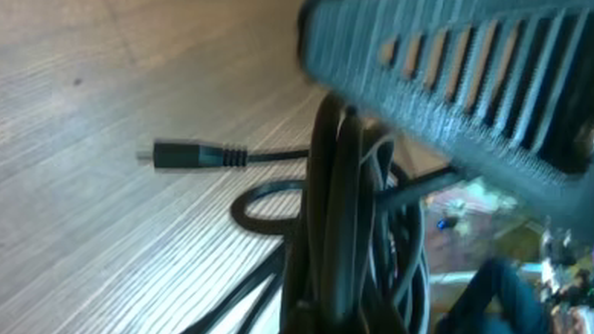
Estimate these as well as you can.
Q1. is the point at (446, 113) behind the point at (93, 115) depth-wise
True or false?
A1. False.

Q2. Estimate the camera's range to the point at (367, 301). No need to be exact. Write numbers in words.
A2. Nine centimetres.

Q3. Range to the point at (443, 269)? No need to be exact. Write numbers in words.
A3. Two hundred fifty-seven centimetres.

Q4. the point at (475, 44) further than 5 centimetres from cam
True or false?
A4. True.

Q5. I'd like the distance from the camera to the point at (162, 304). No need to be exact. Write numbers in words.
A5. Forty-one centimetres.

Q6. Work out how far the point at (71, 314) is from the camera's viewpoint. No need to be exact. Write numbers in words.
A6. Thirty-five centimetres.

